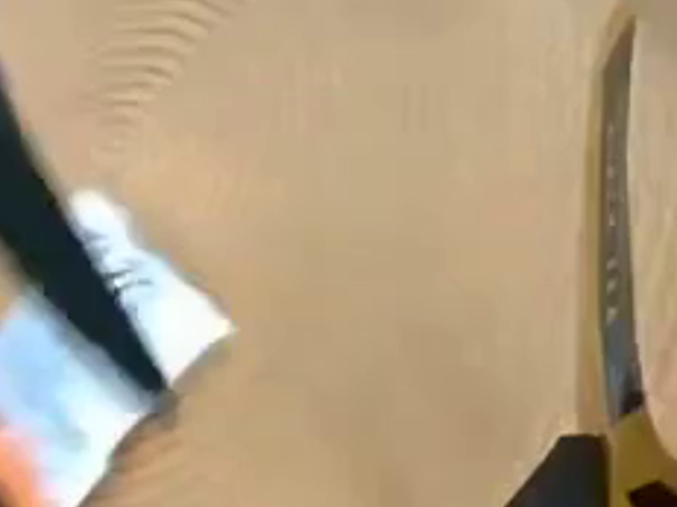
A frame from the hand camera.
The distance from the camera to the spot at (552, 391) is 0.18 m.
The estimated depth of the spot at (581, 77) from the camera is 0.20 m.
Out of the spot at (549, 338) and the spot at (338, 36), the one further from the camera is the spot at (338, 36).
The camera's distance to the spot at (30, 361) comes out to 0.26 m.
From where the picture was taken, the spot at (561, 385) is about 0.18 m away.
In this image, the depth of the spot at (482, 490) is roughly 0.18 m.
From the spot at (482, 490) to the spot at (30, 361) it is 0.13 m.
